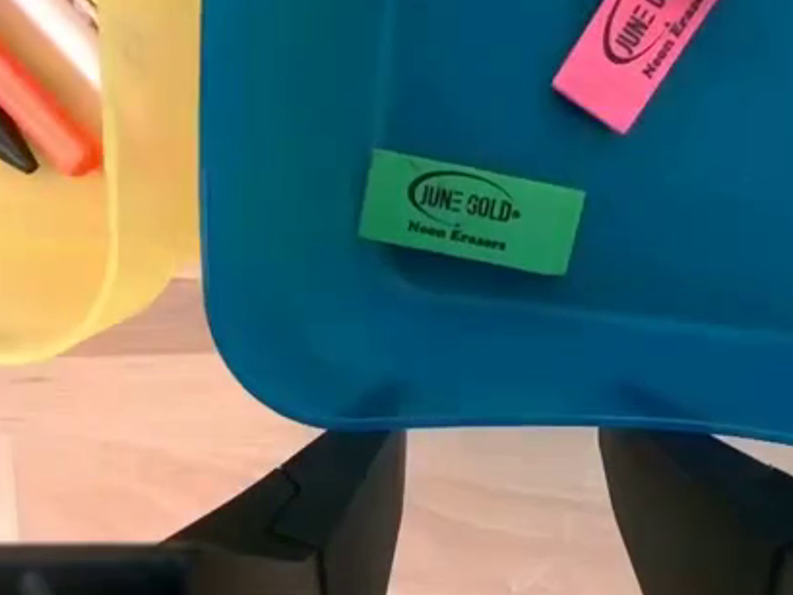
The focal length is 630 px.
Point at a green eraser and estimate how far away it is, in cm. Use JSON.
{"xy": [472, 214], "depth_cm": 14.8}
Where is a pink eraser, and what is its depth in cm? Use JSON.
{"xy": [644, 39], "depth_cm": 13.9}
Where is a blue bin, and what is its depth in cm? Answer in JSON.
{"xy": [712, 243], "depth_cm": 15.1}
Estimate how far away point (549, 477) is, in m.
0.164
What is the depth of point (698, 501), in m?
0.074
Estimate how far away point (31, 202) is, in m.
0.156
